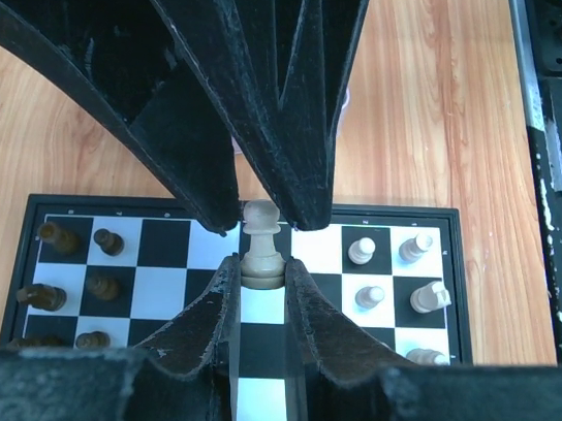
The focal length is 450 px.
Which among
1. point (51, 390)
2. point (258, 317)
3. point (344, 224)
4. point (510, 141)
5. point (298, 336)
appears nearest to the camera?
point (51, 390)

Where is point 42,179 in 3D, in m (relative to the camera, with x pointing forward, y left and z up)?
(0.349, 0.190, 0.025)

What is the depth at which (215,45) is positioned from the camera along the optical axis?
8.7cm

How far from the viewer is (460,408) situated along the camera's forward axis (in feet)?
0.11

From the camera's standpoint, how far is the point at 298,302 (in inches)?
4.04

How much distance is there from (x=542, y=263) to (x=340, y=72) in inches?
11.67

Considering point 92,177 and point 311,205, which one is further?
point 92,177

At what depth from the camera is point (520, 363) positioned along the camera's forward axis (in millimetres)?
326

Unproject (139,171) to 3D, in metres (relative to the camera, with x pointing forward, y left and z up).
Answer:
(0.354, 0.113, 0.031)

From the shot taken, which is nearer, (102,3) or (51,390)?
(51,390)

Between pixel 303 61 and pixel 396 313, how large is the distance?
0.24 meters

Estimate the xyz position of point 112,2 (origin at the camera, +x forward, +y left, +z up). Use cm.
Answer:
(11.4, 4.3, 5.4)

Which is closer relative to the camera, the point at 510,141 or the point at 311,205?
the point at 311,205

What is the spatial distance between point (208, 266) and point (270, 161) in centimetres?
21.8

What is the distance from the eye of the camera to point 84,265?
12.13 inches

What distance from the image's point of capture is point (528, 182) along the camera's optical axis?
363mm

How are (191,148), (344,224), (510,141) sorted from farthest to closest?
(510,141), (344,224), (191,148)

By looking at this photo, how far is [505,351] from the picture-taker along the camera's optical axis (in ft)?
1.05

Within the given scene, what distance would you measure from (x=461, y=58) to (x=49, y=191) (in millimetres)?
366

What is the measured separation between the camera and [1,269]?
1.070ft

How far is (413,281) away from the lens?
31.4cm

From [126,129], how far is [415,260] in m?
0.24

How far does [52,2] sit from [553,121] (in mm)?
400
